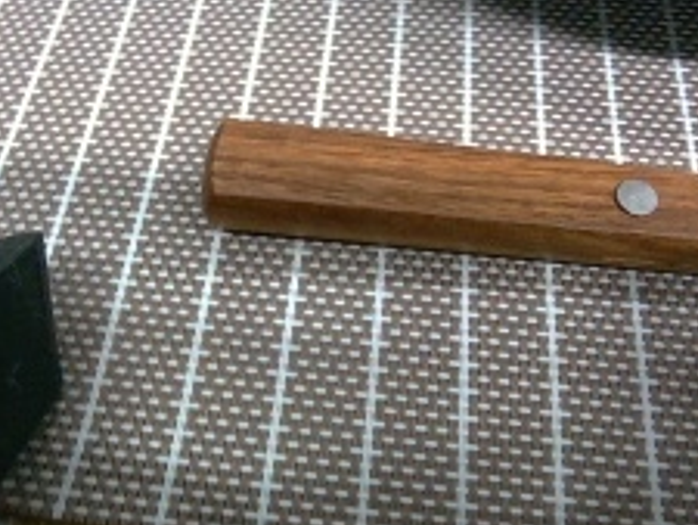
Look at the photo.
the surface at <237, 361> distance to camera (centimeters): 10
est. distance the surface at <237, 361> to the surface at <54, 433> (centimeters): 3
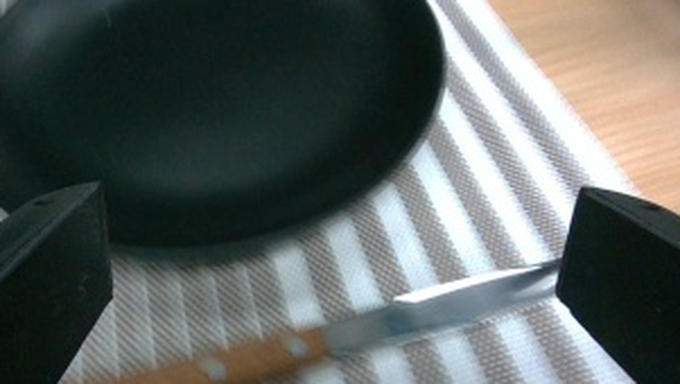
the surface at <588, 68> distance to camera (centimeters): 26
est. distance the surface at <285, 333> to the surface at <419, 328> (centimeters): 5
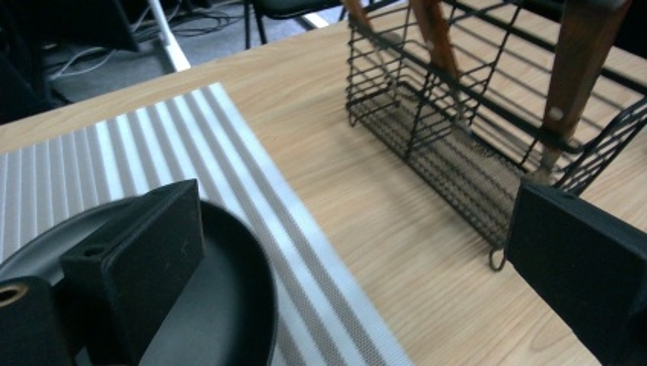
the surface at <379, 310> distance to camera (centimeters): 24
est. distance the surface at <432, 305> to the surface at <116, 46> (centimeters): 167
